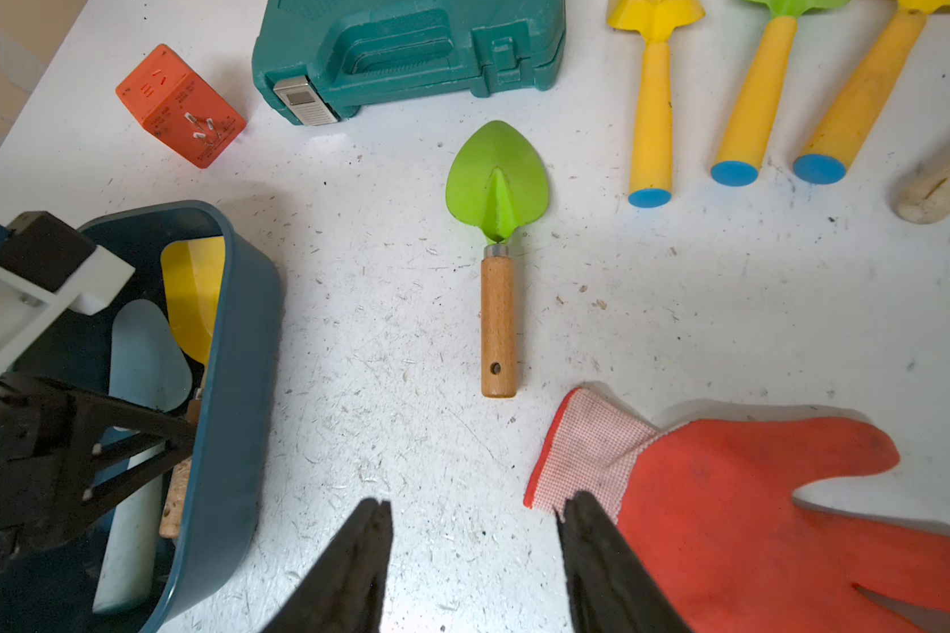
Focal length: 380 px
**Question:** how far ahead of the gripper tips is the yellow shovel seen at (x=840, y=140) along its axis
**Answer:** 0.171 meters

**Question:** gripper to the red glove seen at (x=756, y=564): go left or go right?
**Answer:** right

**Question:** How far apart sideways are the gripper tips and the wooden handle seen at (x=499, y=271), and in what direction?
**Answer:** right: 0.017 meters

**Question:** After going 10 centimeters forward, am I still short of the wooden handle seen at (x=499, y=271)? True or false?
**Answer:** true

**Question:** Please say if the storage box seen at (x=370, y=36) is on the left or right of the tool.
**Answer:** left

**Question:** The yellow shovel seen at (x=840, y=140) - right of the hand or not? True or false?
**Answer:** true

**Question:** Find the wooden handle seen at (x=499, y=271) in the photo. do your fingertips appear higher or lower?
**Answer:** lower

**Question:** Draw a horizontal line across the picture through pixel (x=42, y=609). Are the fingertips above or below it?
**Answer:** above

